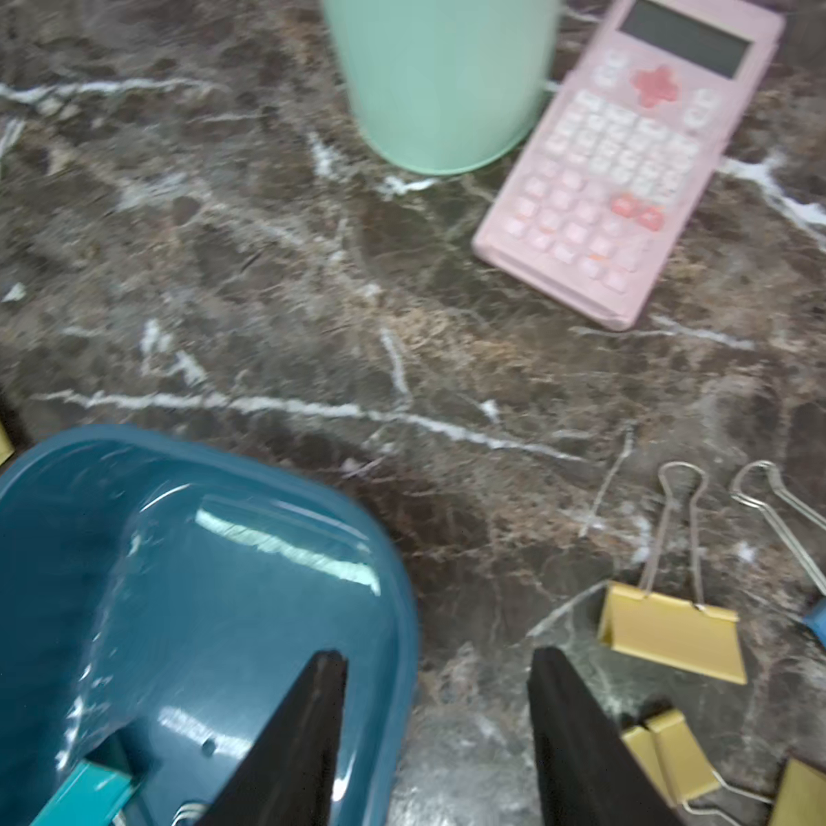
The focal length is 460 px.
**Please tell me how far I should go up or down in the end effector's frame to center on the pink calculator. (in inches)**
up 3 in

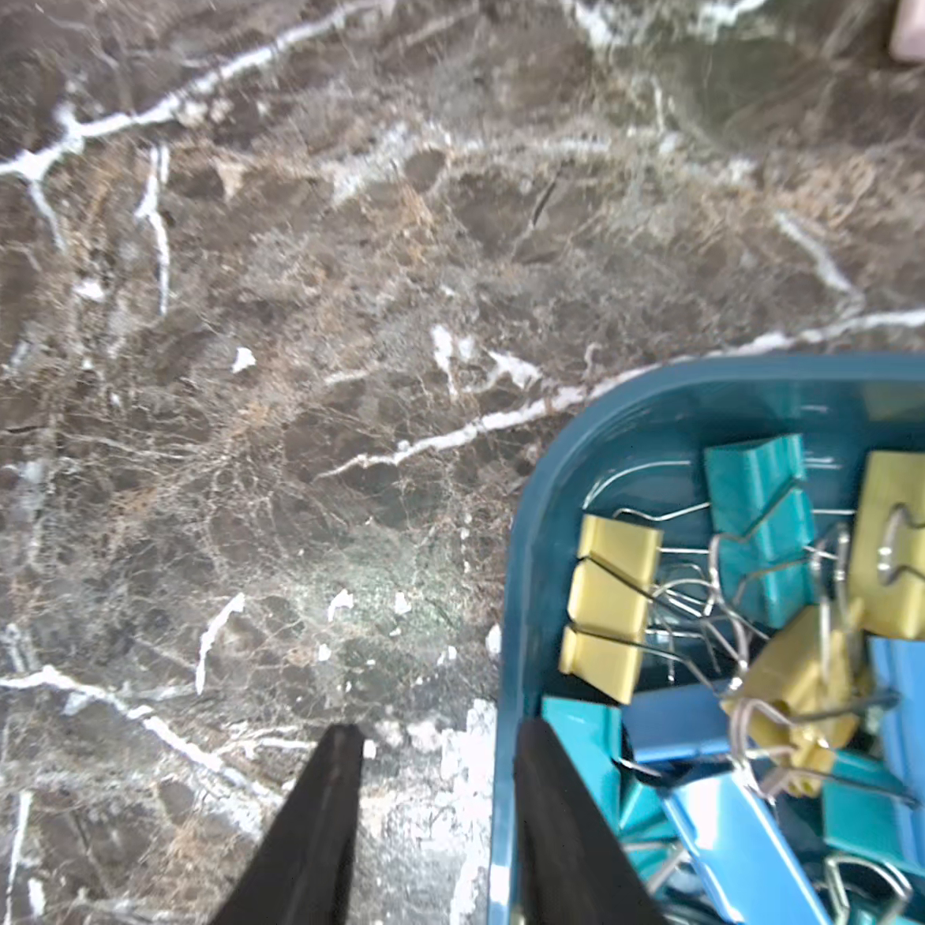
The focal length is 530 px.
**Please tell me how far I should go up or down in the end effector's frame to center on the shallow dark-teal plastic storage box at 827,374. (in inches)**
up 2 in

